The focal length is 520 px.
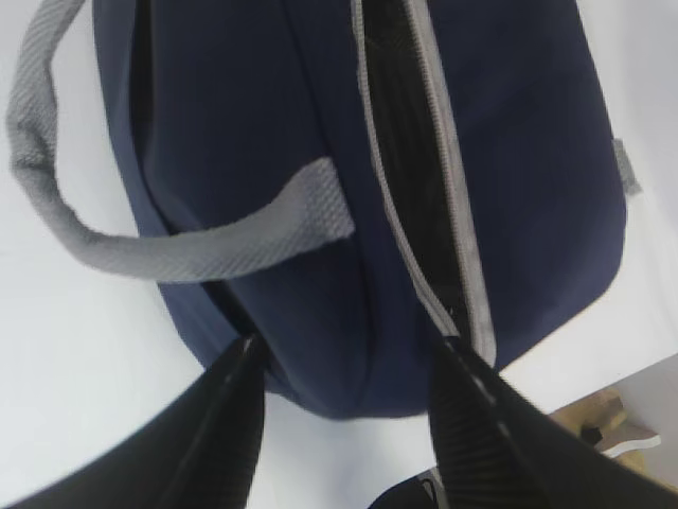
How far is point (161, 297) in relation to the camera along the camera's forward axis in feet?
1.064

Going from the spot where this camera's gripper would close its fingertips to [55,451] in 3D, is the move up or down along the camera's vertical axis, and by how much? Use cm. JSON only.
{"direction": "down", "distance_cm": 8.7}

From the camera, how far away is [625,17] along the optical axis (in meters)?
0.484

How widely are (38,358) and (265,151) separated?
23.8cm

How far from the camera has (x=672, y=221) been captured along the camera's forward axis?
49.3 centimetres

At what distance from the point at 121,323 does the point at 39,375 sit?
0.050m

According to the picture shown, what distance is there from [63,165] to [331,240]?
23.8cm

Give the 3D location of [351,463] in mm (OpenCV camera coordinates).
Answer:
(9, 159, 367)

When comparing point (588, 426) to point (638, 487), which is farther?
point (588, 426)

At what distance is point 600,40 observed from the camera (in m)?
0.470

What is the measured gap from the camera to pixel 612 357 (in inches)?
18.01

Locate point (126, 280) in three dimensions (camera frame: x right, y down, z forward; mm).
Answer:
(-129, 26, 319)

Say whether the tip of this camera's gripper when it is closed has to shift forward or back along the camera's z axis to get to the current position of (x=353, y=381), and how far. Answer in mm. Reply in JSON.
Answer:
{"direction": "forward", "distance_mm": 28}

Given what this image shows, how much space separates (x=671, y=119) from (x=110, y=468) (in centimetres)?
56.8

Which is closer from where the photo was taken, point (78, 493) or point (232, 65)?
point (78, 493)

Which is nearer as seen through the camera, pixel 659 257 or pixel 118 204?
pixel 118 204

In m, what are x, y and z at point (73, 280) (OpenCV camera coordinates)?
(-0.156, 0.025, 0.309)

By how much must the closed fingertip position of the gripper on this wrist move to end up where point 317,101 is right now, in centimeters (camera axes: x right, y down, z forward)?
(-0.8, -7.1, 1.8)

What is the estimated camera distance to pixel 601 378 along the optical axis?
1.479 ft

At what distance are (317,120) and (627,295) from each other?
1.410 feet

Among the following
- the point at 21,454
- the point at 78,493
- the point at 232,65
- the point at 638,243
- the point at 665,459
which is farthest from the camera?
the point at 665,459

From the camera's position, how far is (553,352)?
435 mm

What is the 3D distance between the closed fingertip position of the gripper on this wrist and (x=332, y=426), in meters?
0.261

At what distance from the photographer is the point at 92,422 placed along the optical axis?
309mm

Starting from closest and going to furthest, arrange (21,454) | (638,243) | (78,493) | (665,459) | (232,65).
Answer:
(78,493)
(232,65)
(21,454)
(638,243)
(665,459)

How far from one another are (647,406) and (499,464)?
4.789 feet

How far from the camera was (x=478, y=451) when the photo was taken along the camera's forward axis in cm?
8.6
